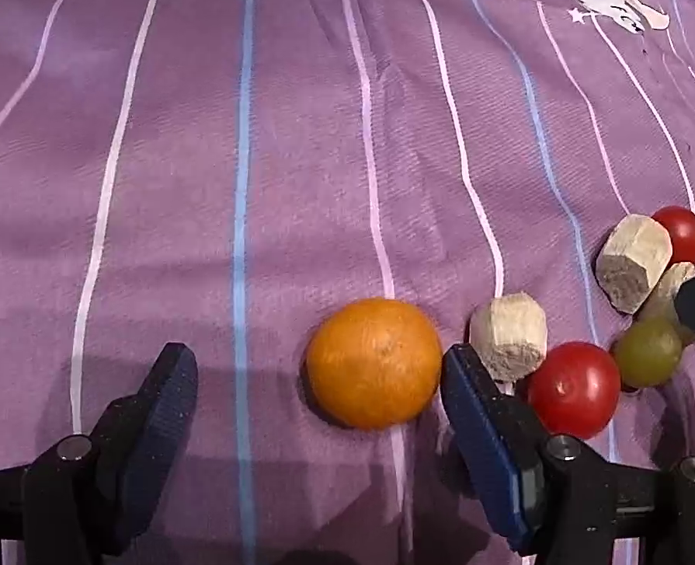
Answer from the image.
Input: How far does the point at <512, 388> lie from the point of view of this shot?
Options: 15 centimeters | 7 centimeters
Output: 15 centimeters
Input: In this picture, how far from the camera is the red tomato at <575, 388>?
Options: 12 centimeters | 86 centimeters | 45 centimeters | 24 centimeters
Output: 12 centimeters
Input: does the camera sit more than 5 centimeters from the orange at <373, 364>
Options: Yes | No
Output: Yes
Input: checking depth order, the purple cloth at <166, 54> or the beige chunk at <509, 338> nearer the camera?
Options: the beige chunk | the purple cloth
Output: the beige chunk
Input: Which one is deeper in the image, the point at <159, 446> or the green grape at <646, 349>?
Options: the green grape at <646, 349> | the point at <159, 446>
Output: the green grape at <646, 349>
